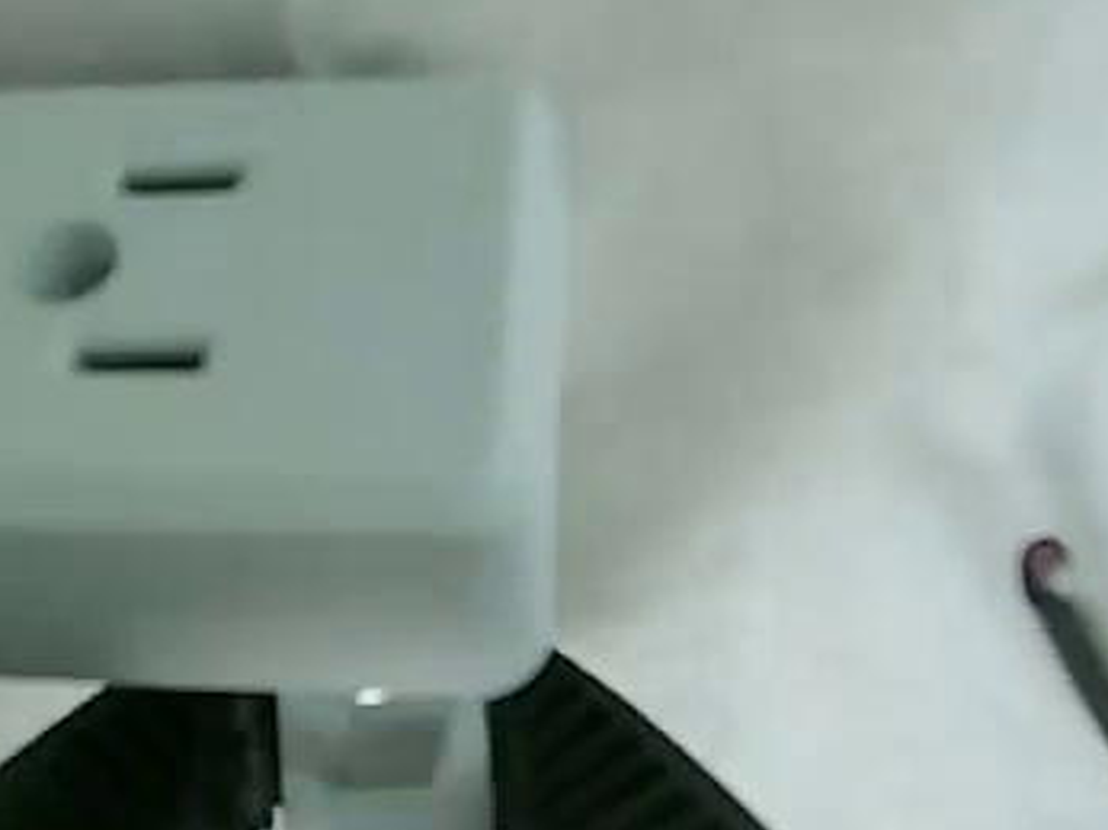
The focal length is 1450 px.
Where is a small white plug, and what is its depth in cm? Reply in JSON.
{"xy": [382, 796], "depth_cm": 12.0}
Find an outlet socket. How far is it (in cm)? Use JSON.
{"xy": [78, 363], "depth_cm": 7.9}
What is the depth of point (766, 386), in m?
0.107
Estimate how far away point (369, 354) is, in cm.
7.5
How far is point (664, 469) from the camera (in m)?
0.115
